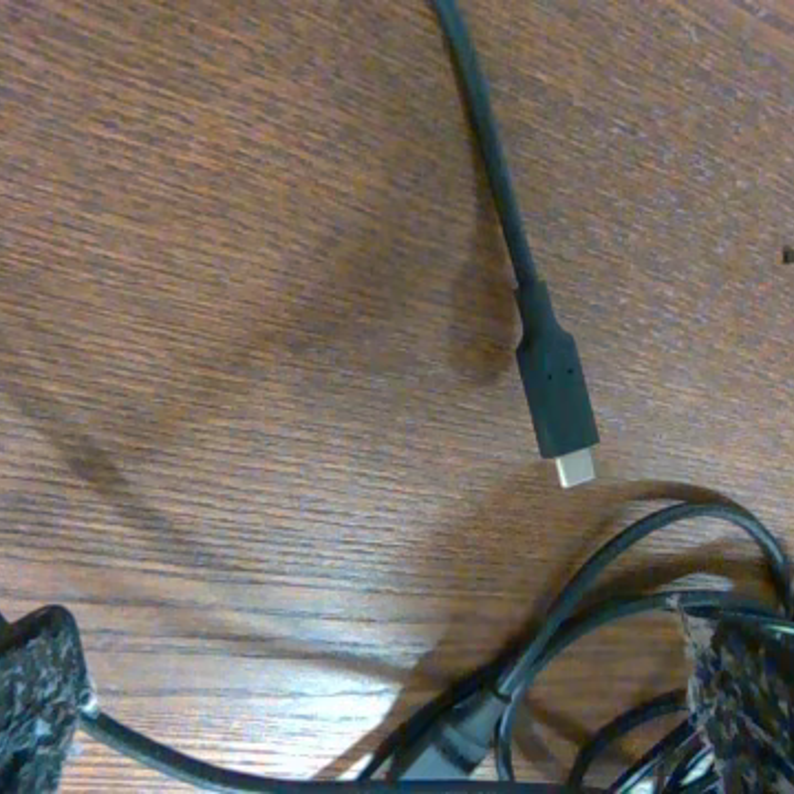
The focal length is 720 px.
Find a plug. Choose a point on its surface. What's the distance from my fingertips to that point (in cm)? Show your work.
Where the fingertips would meet: at (399, 652), depth ≈ 9.5 cm
Plug: at (550, 362), depth ≈ 15.1 cm
Forward = object depth - fingertip depth = 15.1 - 9.5 = 5.6 cm
Right of the fingertips ≈ 3.1 cm
Down from the fingertips ≈ -4.1 cm
Straight-line distance = √(forward² + right² + down²) = √(5.6² + 3.1² + (-4.1)²) = 7.6 cm
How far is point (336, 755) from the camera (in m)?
0.168
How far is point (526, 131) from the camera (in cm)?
14.1
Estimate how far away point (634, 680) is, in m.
0.191
